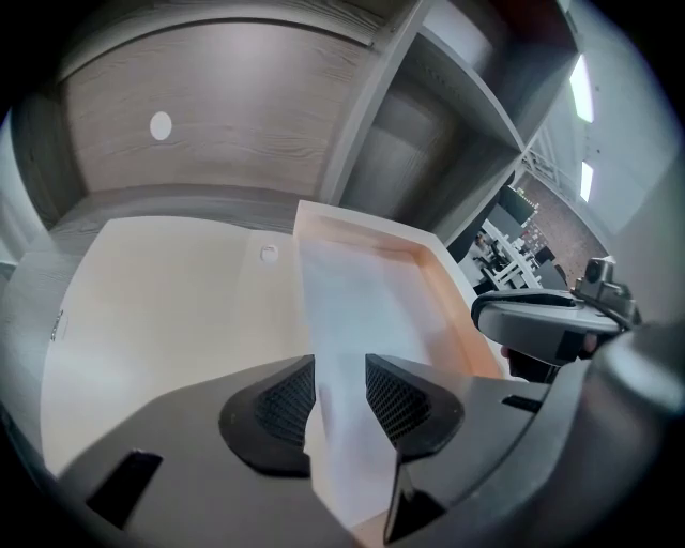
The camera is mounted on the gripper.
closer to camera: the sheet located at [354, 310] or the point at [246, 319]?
The point at [246, 319]
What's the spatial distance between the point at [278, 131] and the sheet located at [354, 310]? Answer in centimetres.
About 29.5 cm
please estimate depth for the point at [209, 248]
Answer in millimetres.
About 154 mm
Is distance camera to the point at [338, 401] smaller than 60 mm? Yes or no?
No
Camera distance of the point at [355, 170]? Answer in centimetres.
About 28.0 cm
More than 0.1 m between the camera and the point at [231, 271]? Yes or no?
Yes
